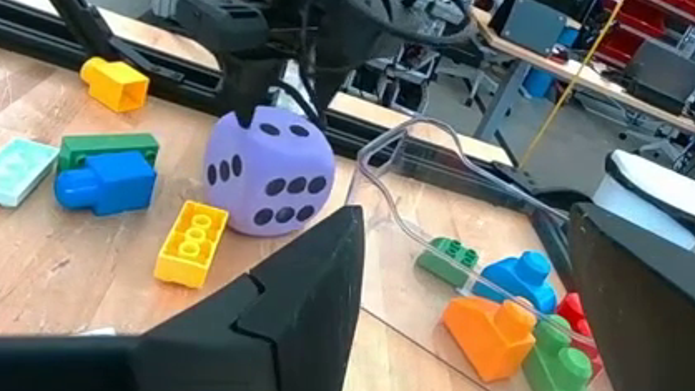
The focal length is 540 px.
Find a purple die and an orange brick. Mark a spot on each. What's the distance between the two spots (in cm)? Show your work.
Purple die: at (268, 162), depth ≈ 39.6 cm
Orange brick: at (489, 326), depth ≈ 38.7 cm
Gap in the image plane ≈ 20.1 cm
Depth gap = 39.6 − 38.7 = 0.9 cm
Straight-line distance = √(gap in the image plane² + depth gap²) = √(20.1² + 0.9²) = 20.1 cm
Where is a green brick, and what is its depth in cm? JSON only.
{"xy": [87, 145], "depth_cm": 38.7}
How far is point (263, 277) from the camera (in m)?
0.072
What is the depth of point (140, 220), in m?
0.391
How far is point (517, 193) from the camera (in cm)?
63.5
